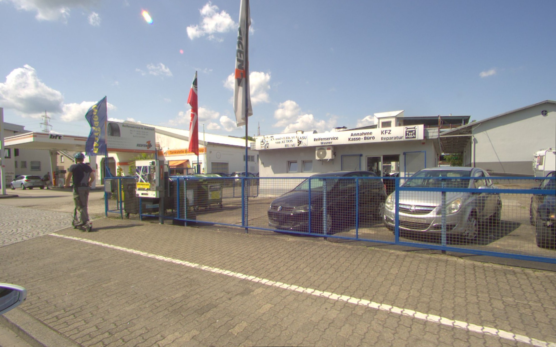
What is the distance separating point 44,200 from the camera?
16.7 metres

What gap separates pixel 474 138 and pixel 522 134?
3.64 meters

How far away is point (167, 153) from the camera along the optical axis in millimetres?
33673

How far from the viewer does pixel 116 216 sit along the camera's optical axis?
9960 millimetres

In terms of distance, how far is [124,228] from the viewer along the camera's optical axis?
7.39 metres

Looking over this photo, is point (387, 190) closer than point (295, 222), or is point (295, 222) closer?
point (387, 190)

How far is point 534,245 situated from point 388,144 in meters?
8.92

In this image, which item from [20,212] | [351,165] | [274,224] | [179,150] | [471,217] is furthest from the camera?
[179,150]

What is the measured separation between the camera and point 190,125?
13041 millimetres

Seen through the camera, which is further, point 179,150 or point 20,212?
point 179,150

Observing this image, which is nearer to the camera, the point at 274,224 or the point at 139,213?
the point at 274,224

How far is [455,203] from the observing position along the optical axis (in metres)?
5.26

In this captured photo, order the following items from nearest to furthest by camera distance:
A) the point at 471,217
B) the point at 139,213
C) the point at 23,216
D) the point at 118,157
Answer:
the point at 471,217, the point at 139,213, the point at 23,216, the point at 118,157

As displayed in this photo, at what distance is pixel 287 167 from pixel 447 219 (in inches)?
495

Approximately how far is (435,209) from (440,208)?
0.17 metres

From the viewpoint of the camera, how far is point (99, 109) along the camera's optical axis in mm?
17464

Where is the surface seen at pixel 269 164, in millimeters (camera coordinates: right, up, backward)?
(-566, 824, -17460)

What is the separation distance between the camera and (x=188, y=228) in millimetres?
7400

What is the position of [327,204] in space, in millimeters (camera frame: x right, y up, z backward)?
(956, -472, -5556)

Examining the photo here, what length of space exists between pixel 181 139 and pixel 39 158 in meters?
35.0

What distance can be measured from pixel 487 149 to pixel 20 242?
33.8 metres

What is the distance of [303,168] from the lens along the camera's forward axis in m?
16.4

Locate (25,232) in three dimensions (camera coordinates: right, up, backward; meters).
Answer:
(-6.60, -1.34, -7.42)
